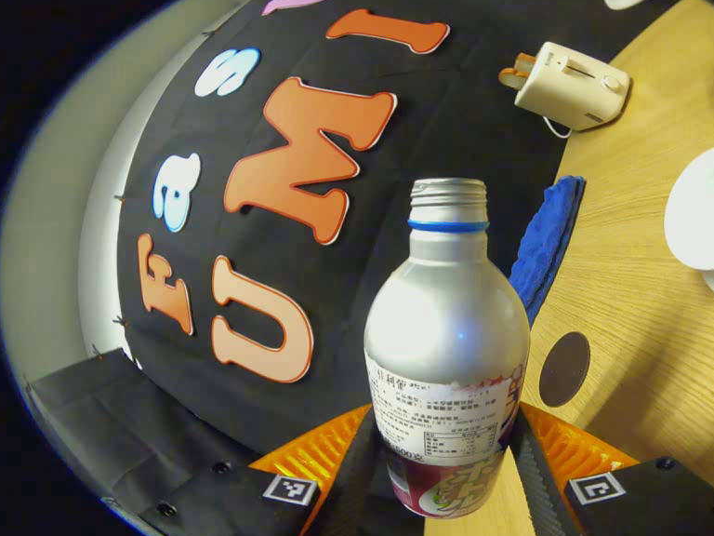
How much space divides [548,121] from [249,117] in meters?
0.67

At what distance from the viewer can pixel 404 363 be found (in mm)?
86

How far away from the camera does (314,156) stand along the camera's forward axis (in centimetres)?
54.9

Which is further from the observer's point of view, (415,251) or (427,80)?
(427,80)

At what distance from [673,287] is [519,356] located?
175 millimetres

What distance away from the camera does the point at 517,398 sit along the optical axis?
0.289ft

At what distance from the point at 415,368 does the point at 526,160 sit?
1.907ft

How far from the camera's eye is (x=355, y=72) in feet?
1.68

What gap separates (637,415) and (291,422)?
2.413ft

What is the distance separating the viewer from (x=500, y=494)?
0.23 m

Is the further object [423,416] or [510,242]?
[510,242]

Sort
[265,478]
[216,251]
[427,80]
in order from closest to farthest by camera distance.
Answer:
1. [265,478]
2. [427,80]
3. [216,251]

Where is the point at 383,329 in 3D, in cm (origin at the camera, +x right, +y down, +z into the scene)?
(0.8, 2.3, 9.5)

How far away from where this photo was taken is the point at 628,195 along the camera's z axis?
217 millimetres

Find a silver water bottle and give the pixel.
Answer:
(447, 336)

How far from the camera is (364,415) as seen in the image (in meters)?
0.12

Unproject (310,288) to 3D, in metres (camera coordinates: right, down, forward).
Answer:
(-0.093, 0.046, 0.589)

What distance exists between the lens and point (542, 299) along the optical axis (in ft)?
1.23
